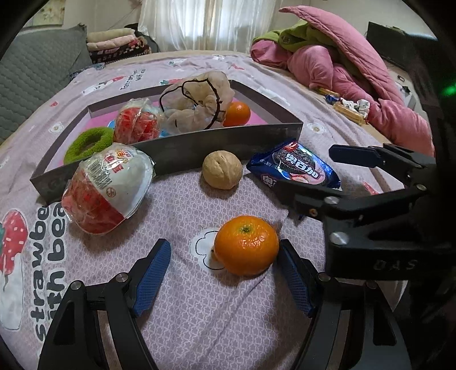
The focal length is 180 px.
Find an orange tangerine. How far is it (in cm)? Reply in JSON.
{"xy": [246, 245], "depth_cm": 9.4}
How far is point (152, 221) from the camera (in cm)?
12.2
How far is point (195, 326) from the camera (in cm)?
7.7
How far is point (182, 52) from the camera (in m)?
1.008
